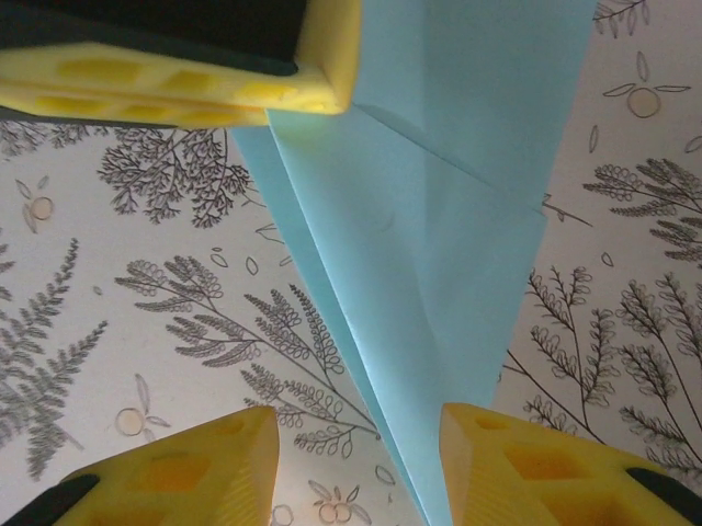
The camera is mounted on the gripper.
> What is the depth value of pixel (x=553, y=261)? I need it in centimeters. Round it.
12
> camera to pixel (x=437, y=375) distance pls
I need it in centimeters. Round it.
12
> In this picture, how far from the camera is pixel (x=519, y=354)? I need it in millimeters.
119
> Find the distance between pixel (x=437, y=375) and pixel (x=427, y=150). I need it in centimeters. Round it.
6
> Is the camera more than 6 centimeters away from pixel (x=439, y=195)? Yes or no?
yes
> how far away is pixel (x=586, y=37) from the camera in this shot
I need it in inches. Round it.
5
